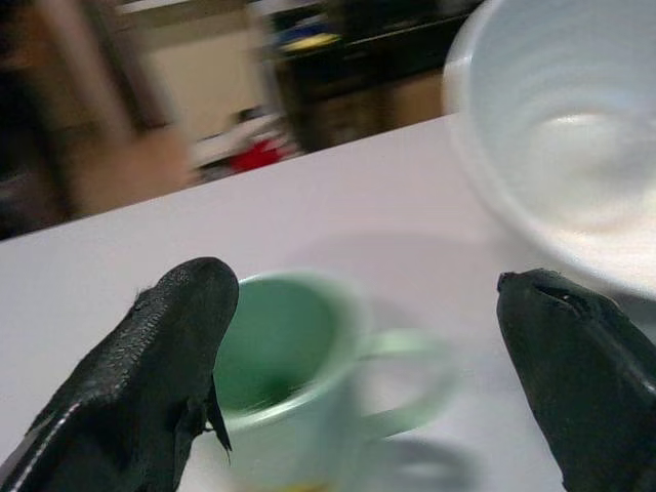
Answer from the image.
depth offset the white bowl located at <563, 123> relative to point <214, 333>: 11.6 centimetres.
range point <540, 377> to the white bowl located at <563, 123>: 16.8 centimetres.
range point <564, 407> to point <631, 475>: 1.5 centimetres.
